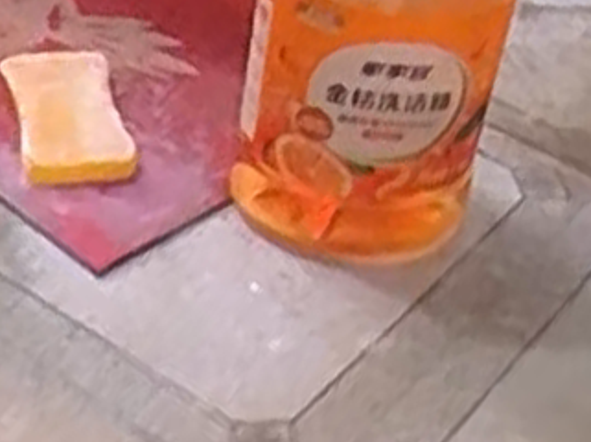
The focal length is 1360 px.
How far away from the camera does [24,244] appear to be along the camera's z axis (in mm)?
643

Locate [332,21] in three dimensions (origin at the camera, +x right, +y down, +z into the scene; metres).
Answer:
(0.016, -0.086, 0.581)

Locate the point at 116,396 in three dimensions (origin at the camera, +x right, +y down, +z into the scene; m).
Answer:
(-0.076, 0.074, 0.583)

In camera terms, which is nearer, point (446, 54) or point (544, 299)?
point (446, 54)

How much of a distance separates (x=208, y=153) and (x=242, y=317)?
0.112 m

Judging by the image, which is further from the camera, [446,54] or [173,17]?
[173,17]

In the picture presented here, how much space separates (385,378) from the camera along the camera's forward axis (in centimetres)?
60.1

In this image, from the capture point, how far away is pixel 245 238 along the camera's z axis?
670 mm

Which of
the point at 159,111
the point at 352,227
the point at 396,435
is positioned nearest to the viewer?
the point at 396,435

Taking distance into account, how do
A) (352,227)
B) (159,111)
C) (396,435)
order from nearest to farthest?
(396,435) < (352,227) < (159,111)

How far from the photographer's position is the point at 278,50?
60.8 cm

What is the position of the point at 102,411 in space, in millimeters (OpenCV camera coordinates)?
(-81, 79, 575)

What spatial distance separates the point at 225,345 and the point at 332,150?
0.101 m

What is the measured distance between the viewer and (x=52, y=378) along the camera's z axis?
22.86 inches

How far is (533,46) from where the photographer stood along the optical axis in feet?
2.760

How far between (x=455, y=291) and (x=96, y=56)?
0.246 metres

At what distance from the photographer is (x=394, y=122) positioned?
0.612 m

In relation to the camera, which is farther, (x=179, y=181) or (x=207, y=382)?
(x=179, y=181)

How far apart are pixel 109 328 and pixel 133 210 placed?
7.5 centimetres

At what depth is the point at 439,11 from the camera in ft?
2.029

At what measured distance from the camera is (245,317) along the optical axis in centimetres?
62.3

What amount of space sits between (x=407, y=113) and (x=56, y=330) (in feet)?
0.604

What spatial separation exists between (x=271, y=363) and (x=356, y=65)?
0.446ft
